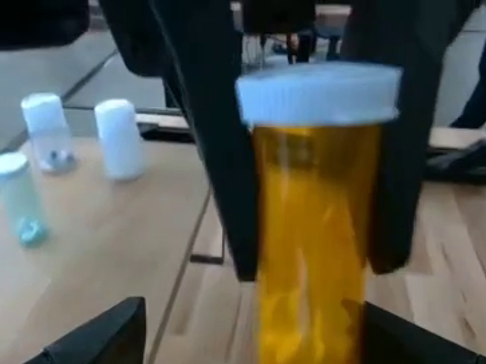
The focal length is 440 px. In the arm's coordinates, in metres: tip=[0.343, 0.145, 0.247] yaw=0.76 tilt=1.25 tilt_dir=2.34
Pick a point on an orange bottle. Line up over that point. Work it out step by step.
Orange bottle: pixel (316, 106)
Spot straight below the gripper: (254, 319)
Error right in the picture ≈ 0.009 m
Error up in the picture ≈ -0.003 m
Picture right, in the arm's axes = (cos(yaw), sin(yaw)) = (cos(0.76), sin(0.76)) = (0.725, 0.689)
Picture up, in the arm's axes = (-sin(yaw), cos(yaw)) = (-0.689, 0.725)
Move = error right × picture right + error up × picture up = 0.009 × (0.725, 0.689) + (-0.003) × (-0.689, 0.725) = (0.009, 0.004) m
Goal = tip + move = (0.343, 0.145) + (0.009, 0.004) = (0.352, 0.149) m
Distance to move = √(0.009² + 0.004²) = 0.010 m
Lined up to begin with (within 0.02 m)? 0.010 < 0.02, so yes
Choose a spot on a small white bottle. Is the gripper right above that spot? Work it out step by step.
Small white bottle: pixel (48, 131)
Spot straight below the gripper: (254, 319)
Error right in the picture ≈ -0.154 m
Error up in the picture ≈ 0.278 m
Picture right, in the arm's axes = (cos(yaw), sin(yaw)) = (cos(0.76), sin(0.76)) = (0.725, 0.689)
Picture up, in the arm's axes = (-sin(yaw), cos(yaw)) = (-0.689, 0.725)
Move = error right × picture right + error up × picture up = -0.154 × (0.725, 0.689) + 0.278 × (-0.689, 0.725) = (-0.303, 0.095) m
Goal = tip + move = (0.343, 0.145) + (-0.303, 0.095) = (0.040, 0.240) m
Distance to move = √((-0.303)² + 0.095²) = 0.318 m
Lined up (within 0.02 m)? 0.318 ≥ 0.02, so no
